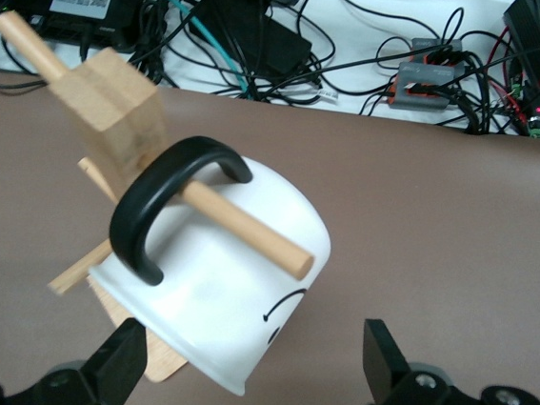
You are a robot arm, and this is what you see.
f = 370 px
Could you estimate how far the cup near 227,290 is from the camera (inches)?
approximately 6 in
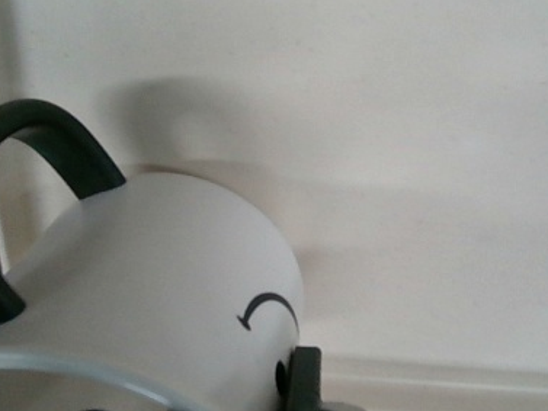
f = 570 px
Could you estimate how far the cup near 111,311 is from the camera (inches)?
approximately 4 in
